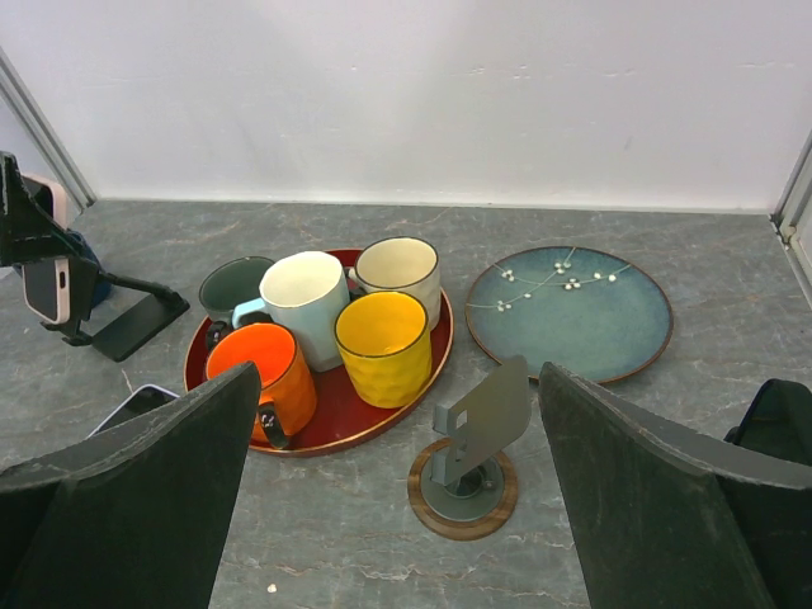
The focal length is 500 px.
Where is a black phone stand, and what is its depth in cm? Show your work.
Position in the image: (124, 335)
Edges: (102, 352), (129, 278)
Apparent span = √((129 − 102)² + (352 − 278)²) = 79 px
Physical span ≈ 10.1 cm
Depth = focal length × physical span ÷ apparent span = 500 × 10.1 ÷ 79 = 63.9 cm
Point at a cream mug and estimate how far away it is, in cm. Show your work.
Position in the image: (399, 263)
Edges: (366, 249), (439, 292)
Apparent span = √((439 − 366)² + (292 − 249)²) = 85 px
Physical span ≈ 9.4 cm
Depth = focal length × physical span ÷ apparent span = 500 × 9.4 ÷ 85 = 55.3 cm
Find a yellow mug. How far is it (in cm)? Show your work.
Position in the image: (382, 329)
Edges: (383, 292), (383, 407)
Apparent span = 407 − 292 = 115 px
Physical span ≈ 11.2 cm
Depth = focal length × physical span ÷ apparent span = 500 × 11.2 ÷ 115 = 48.7 cm
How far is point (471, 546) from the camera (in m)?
0.390
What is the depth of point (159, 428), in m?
0.095
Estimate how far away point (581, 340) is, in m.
0.517
